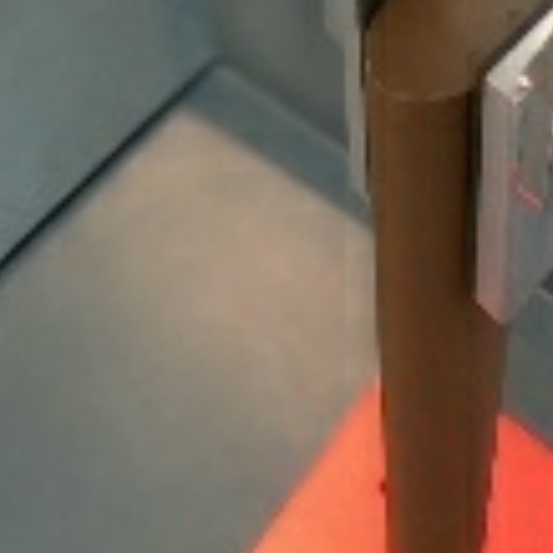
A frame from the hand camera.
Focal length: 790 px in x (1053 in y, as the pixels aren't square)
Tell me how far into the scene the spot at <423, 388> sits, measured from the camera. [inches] about 6.2 inches
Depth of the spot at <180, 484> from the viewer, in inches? about 16.8 inches
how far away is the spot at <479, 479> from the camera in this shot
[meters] about 0.184 meters
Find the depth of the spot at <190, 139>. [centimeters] about 56.0 centimeters
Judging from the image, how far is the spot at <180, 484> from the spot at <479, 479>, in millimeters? about 266 millimeters
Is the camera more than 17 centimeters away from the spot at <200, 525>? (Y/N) Y
